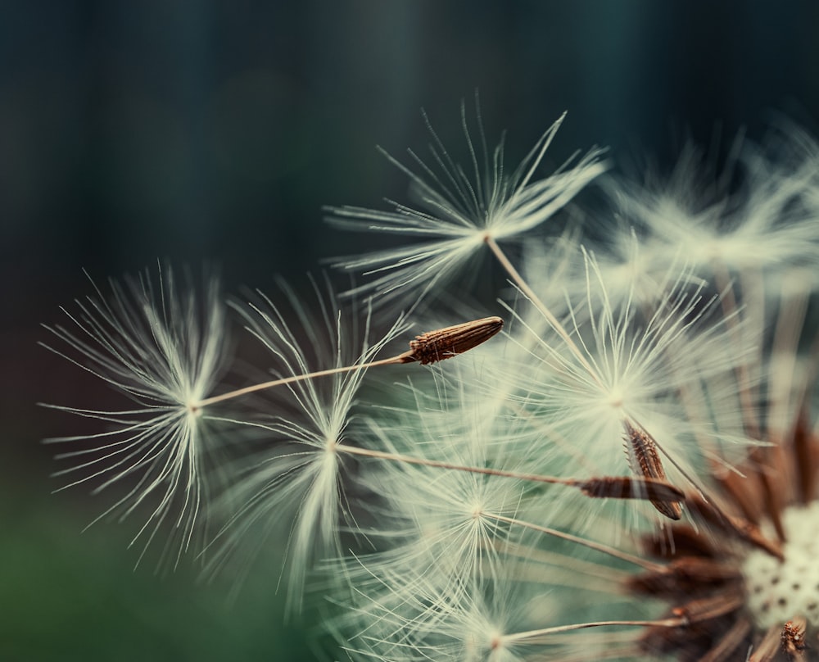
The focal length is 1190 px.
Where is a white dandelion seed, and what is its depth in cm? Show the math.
Pixel: (159, 394)
Edges: (144, 551), (147, 274)
Size in the image = sqrt((147 - 144)**2 + (551 - 274)**2) = 277 px
Actual size ~ 1.1 cm
Distance from the camera = focal length * actual size / size in the image = 1190 * 1.1 / 277 = 4.7 cm
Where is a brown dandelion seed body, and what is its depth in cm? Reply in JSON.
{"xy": [631, 488], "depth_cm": 4.1}
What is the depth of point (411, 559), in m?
0.050
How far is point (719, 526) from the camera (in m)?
0.044
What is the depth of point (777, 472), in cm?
4.7
